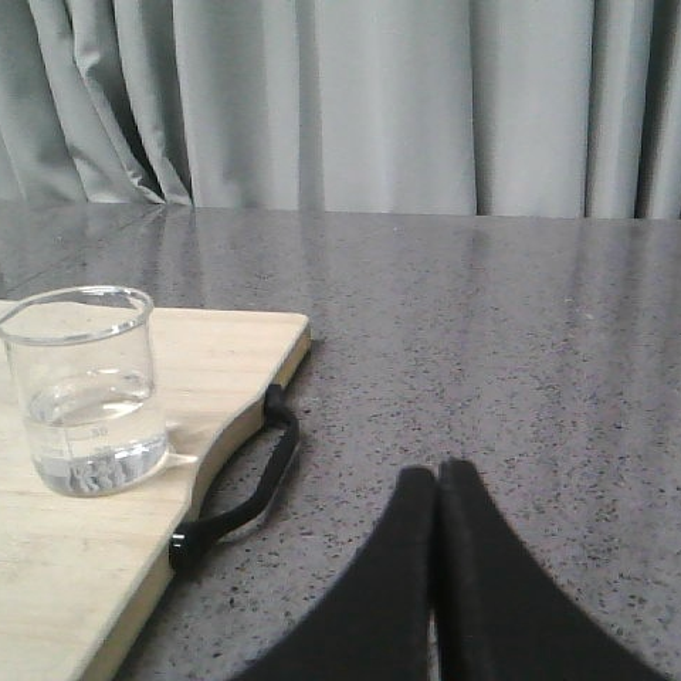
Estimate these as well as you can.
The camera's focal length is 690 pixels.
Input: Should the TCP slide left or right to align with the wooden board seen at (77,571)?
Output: Left
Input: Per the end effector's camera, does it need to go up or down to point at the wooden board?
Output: Down
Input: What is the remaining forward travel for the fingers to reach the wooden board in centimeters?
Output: Roughly 7.3 cm
